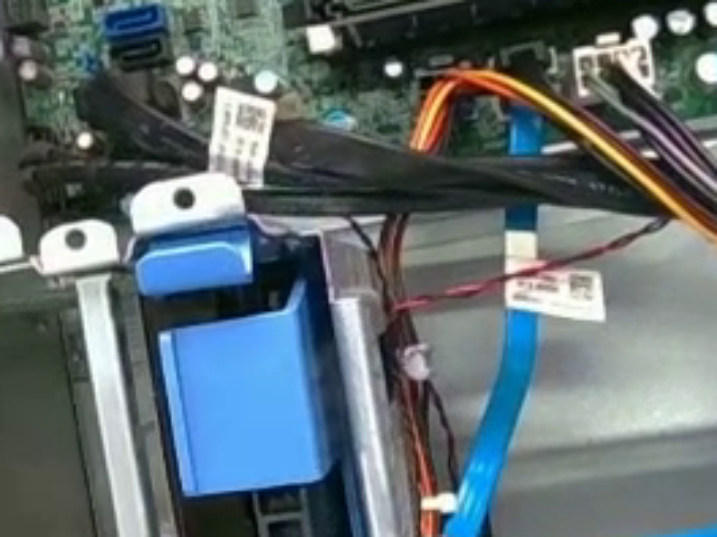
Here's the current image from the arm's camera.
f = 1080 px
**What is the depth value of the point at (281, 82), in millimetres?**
Approximately 301 millimetres.

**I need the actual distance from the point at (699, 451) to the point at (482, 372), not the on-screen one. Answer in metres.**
About 0.06 metres.

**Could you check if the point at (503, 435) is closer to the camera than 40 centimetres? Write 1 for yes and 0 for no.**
1

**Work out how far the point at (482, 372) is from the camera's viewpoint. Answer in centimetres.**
About 31 centimetres.

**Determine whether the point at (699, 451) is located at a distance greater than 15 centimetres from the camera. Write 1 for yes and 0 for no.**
1

